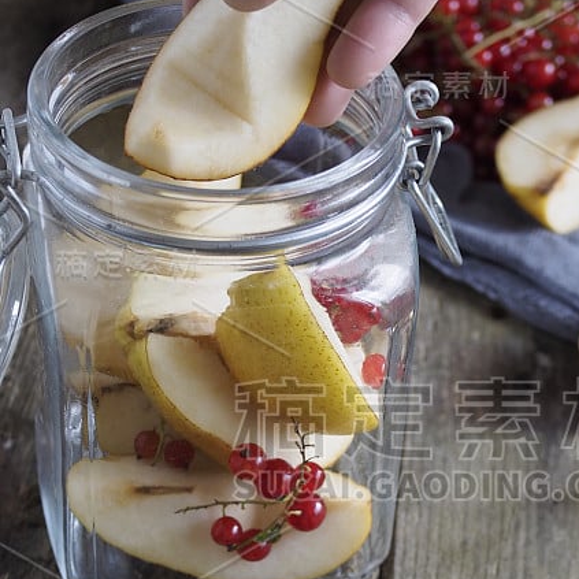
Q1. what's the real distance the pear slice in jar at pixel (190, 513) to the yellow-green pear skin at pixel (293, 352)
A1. 2.5in

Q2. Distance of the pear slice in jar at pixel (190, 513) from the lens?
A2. 20.2in

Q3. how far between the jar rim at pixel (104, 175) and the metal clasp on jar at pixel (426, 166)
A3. 3.5in

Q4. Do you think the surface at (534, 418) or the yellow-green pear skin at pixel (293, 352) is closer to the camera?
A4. the yellow-green pear skin at pixel (293, 352)

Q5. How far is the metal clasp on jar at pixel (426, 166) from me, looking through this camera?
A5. 19.7in

